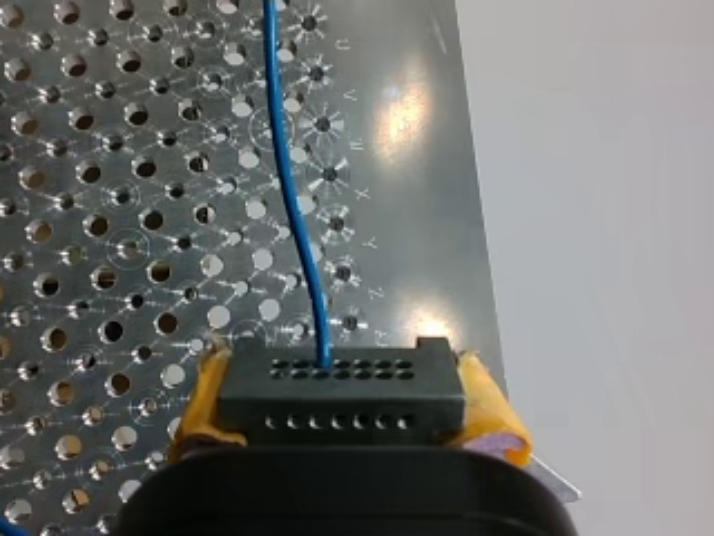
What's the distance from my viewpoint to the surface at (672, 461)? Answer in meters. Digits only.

0.301

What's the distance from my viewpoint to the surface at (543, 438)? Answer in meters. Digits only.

0.290

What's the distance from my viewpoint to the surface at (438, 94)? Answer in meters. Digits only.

0.277

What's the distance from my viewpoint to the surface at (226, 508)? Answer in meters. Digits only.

0.075

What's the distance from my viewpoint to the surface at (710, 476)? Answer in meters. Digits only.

0.304

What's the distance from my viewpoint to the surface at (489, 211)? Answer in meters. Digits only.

0.286

